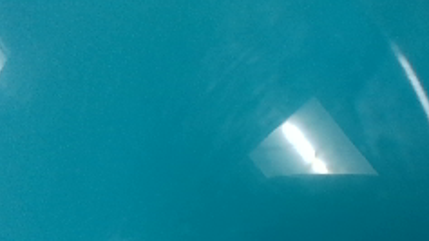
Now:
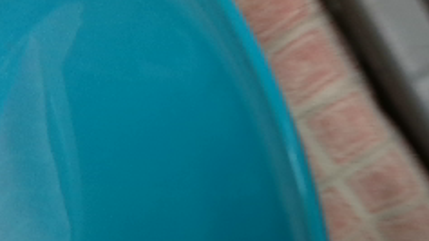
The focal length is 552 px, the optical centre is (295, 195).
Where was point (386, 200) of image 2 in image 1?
out of view
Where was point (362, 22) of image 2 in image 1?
out of view
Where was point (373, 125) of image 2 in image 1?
out of view
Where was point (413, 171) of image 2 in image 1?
out of view
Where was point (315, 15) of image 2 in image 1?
out of view
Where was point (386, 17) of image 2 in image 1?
out of view
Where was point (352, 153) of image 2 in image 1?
out of view
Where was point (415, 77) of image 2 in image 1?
out of view
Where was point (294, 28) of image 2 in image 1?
out of view
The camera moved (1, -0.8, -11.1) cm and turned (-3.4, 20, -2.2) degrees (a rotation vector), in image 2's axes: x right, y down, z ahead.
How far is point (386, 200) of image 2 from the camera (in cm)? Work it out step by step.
In image 1: out of view, so can't triangulate
Depth by eye ≈ 18.3 cm
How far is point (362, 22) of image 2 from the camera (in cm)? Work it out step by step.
In image 1: out of view, so can't triangulate
Depth by eye ≈ 16.7 cm
